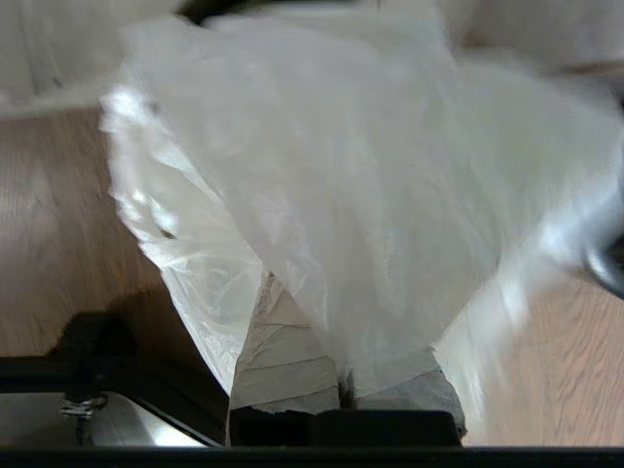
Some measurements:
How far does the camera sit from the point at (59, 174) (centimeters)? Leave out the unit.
62.1
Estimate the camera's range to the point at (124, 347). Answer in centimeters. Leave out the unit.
62.1
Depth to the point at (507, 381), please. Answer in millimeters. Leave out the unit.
760
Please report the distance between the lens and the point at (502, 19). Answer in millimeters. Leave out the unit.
616
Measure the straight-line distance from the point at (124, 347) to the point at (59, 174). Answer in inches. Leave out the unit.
11.2
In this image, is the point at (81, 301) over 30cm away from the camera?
Yep
